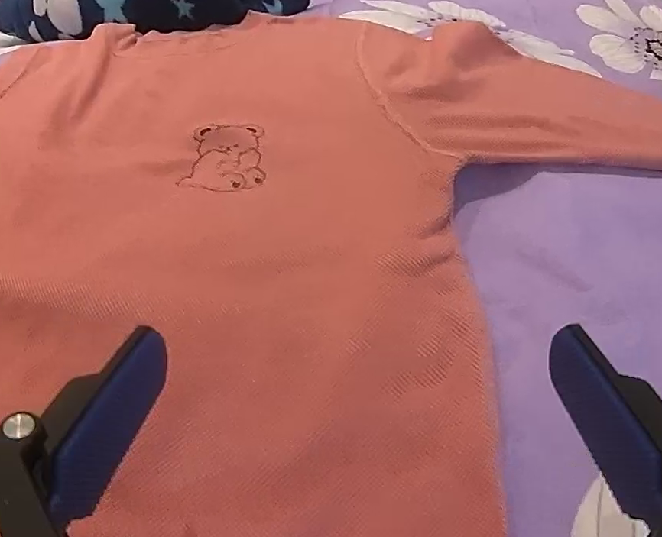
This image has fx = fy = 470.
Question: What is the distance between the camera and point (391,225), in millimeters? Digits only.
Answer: 219

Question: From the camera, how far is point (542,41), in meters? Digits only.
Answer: 0.416

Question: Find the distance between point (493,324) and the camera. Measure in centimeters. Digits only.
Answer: 19.1

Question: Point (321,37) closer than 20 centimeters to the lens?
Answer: No.

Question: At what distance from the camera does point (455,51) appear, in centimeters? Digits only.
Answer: 29.2

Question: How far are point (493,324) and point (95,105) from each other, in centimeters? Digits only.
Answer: 28.6

